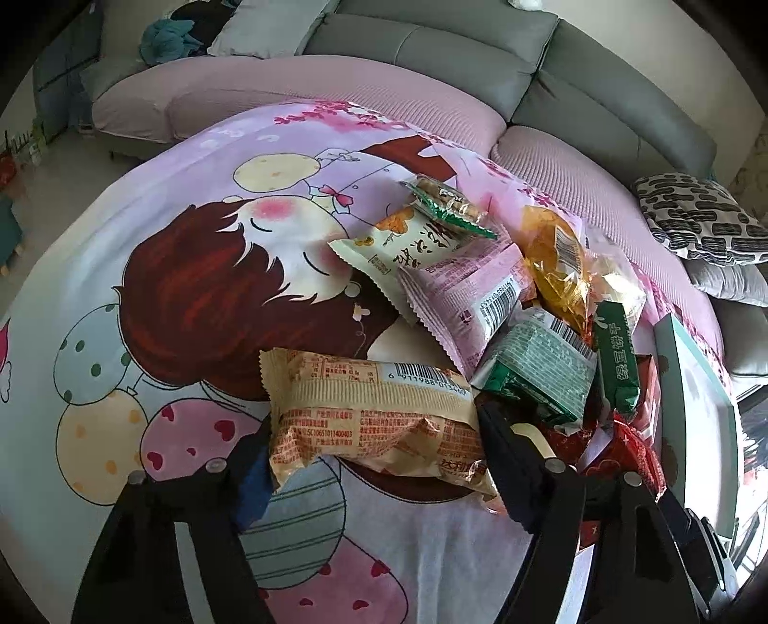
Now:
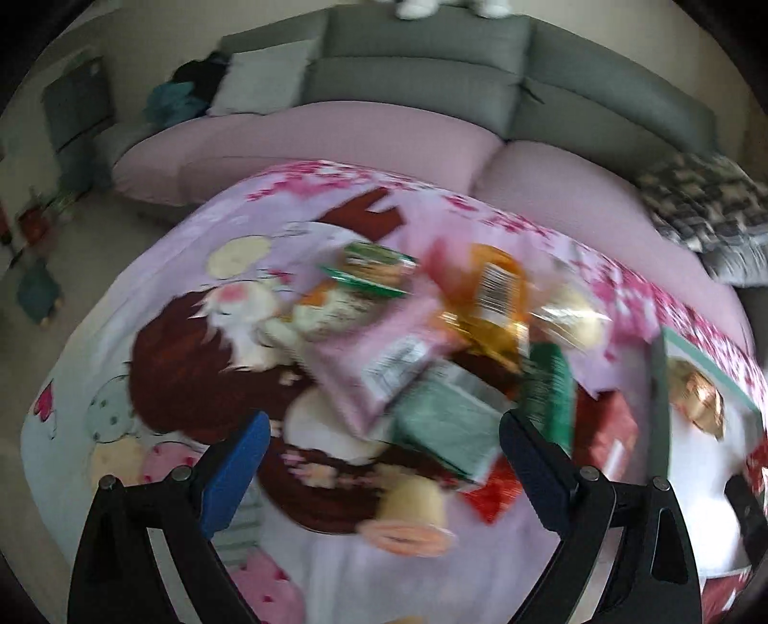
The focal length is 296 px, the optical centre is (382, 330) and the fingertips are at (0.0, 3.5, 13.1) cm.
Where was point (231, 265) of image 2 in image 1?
[271, 179]
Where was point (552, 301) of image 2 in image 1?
[606, 268]
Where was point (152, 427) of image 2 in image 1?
[160, 378]
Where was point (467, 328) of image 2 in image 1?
[551, 278]
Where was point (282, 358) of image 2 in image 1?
[346, 288]
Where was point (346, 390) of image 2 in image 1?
[450, 326]
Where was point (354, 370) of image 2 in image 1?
[467, 302]
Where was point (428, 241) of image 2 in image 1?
[480, 194]
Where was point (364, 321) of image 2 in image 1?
[458, 254]
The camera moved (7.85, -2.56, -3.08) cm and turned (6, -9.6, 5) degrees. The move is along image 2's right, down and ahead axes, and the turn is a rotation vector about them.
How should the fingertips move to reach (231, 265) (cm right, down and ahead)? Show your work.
In image 1: (271, 179)
Lens distortion: significant, but it mostly cancels in the depth
Without the rotation = (271, 179) rotated by (-6, 9.6, -5) degrees = (318, 229)
Parallax in x = 318 - 231 = 87 px
Pixels from centre = 318 - 382 = -64 px
Depth = (focal length · move right - pixels from centre · move ahead) / parallax = (296 · 7.85 - (-64) · (-3.08)) / 87 = (2323.6 - 197.12) / 87 = 2126.48 / 87 = 24.4 cm
Right of the camera ≈ -14.0 cm
Down from the camera ≈ -6.0 cm
Offset = (right, down, depth) - fingertips = (-14.0, -6.0, 24.4) - (0.0, 3.5, 13.1) = (-14.0, -9.5, 11.3) cm
Between the fingers? no
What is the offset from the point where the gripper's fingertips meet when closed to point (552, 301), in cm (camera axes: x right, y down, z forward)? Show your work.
In image 1: (606, 268)
Lens distortion: too large to triangulate
Depth by eye ≈ 18.0 cm
Right of the camera ≈ 11.8 cm
Down from the camera ≈ -2.0 cm
Offset = (right, down, depth) - fingertips = (11.8, -2.0, 18.0) - (0.0, 3.5, 13.1) = (11.8, -5.5, 4.9) cm
Between the fingers? no
